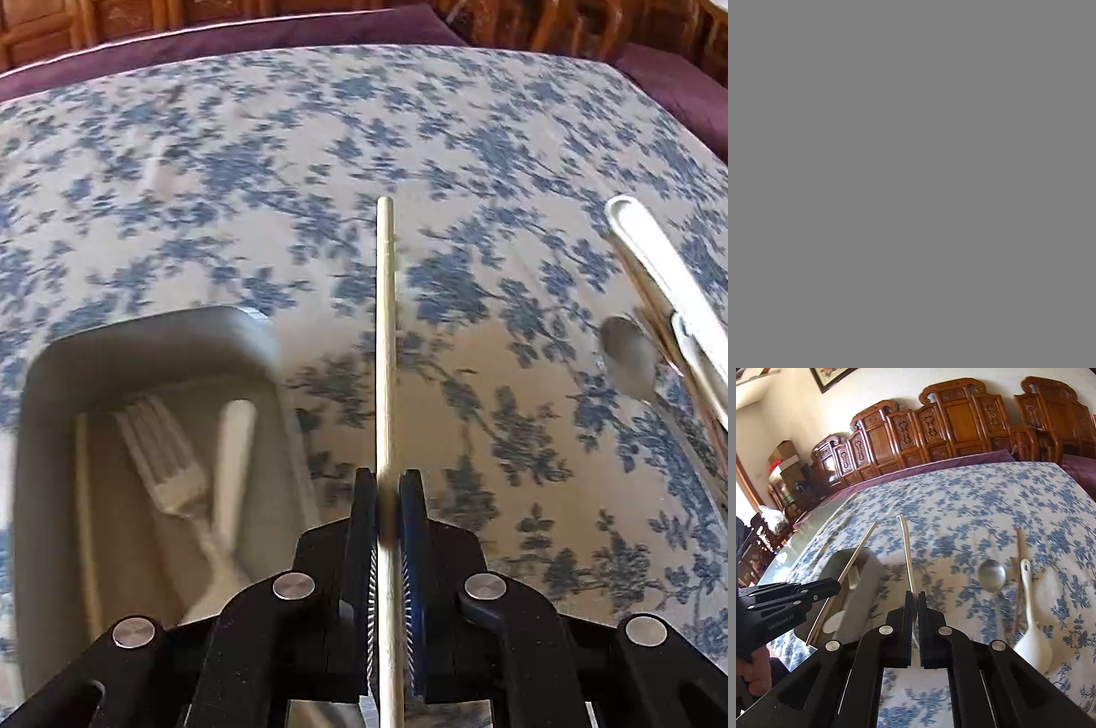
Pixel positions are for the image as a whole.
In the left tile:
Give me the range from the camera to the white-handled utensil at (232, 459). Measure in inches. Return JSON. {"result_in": 9.2}
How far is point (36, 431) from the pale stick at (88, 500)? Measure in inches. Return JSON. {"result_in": 1.7}
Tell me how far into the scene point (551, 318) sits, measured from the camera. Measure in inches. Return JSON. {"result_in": 12.1}
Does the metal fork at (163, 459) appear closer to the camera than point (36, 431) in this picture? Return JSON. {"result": false}
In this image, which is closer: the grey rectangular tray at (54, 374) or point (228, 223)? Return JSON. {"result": "grey rectangular tray at (54, 374)"}
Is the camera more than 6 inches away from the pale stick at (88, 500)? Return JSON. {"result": true}
